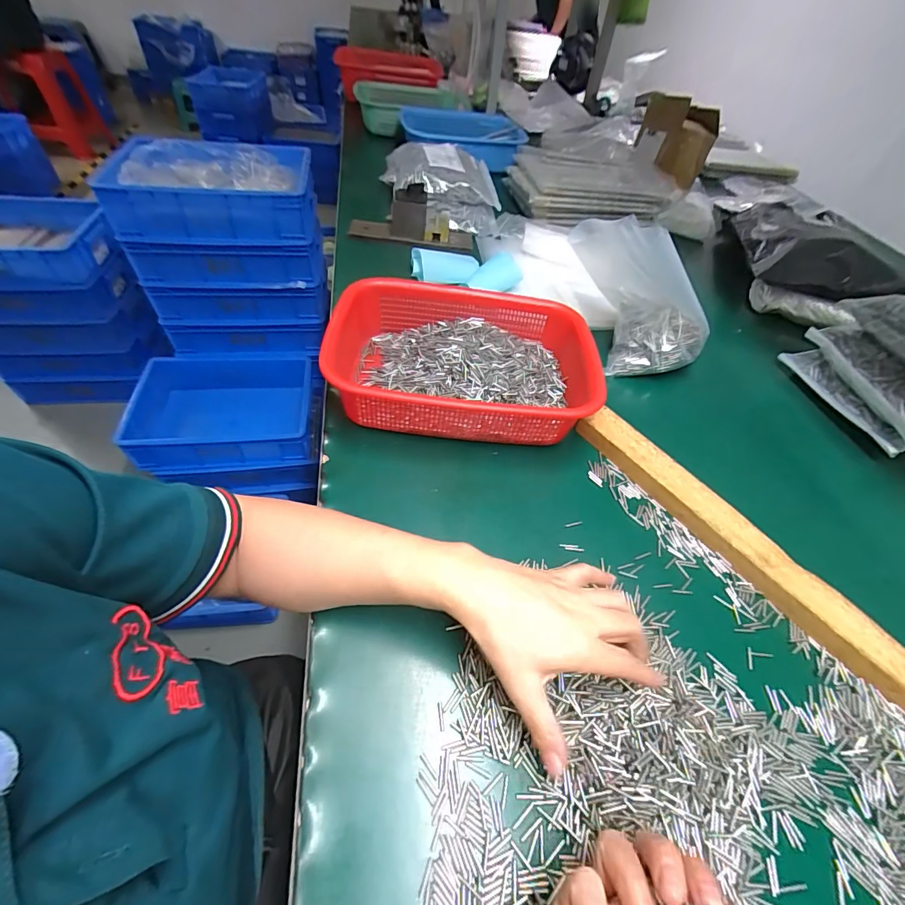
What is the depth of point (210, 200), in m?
0.907
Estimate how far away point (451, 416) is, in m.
0.452
